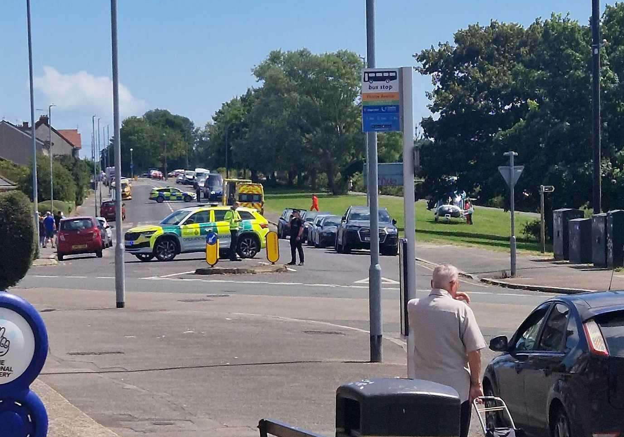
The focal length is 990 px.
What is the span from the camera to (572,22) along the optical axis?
47.0 meters

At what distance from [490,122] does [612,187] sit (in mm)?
14644

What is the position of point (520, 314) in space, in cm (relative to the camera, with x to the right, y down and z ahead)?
(423, 194, 2002)

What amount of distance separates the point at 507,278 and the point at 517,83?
2347cm

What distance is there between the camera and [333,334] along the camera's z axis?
16.9 metres

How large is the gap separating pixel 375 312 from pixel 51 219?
37547 millimetres

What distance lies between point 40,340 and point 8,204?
10.2m

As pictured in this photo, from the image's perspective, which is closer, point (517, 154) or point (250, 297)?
point (250, 297)

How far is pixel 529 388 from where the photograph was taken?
833 centimetres

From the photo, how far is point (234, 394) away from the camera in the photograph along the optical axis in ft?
36.7

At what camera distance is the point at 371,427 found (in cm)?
476

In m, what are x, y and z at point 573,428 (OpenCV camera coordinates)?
(1.95, 1.56, 7.35)

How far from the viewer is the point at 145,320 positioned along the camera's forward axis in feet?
60.1

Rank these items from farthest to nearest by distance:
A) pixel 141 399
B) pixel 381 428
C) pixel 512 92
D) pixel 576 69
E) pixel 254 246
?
pixel 512 92
pixel 576 69
pixel 254 246
pixel 141 399
pixel 381 428

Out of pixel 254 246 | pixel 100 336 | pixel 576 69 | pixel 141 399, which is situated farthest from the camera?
pixel 576 69

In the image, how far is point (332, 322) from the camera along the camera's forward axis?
19.3 meters

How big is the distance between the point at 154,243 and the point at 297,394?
949 inches

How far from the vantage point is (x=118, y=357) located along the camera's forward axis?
14.0 meters

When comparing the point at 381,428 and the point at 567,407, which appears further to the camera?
the point at 567,407

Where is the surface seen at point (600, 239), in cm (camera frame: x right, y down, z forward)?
(929, 67, 3188)

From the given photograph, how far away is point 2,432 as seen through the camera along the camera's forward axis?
5.42 m

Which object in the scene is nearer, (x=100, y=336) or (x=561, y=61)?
(x=100, y=336)

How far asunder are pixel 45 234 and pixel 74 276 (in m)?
19.4
